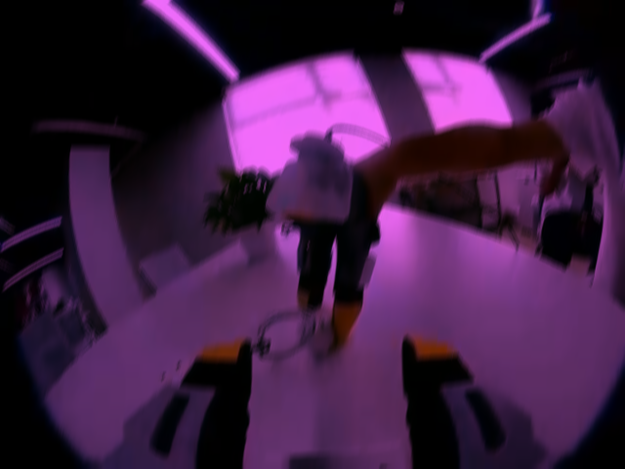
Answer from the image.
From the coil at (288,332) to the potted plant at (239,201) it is 55.0 cm.
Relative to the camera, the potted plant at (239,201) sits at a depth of 67.5 cm.
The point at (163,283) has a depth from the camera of 90.0 cm.
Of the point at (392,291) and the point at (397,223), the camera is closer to the point at (392,291).
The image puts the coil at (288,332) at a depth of 26.4 cm.
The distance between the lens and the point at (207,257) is 225.8 cm.
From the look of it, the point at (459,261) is 30.1 cm from the camera.
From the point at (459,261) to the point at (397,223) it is 40.4 cm.
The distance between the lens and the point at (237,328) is 29.8 cm.
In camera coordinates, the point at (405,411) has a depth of 10.9 cm.
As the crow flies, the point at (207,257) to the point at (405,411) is 260.3 cm.
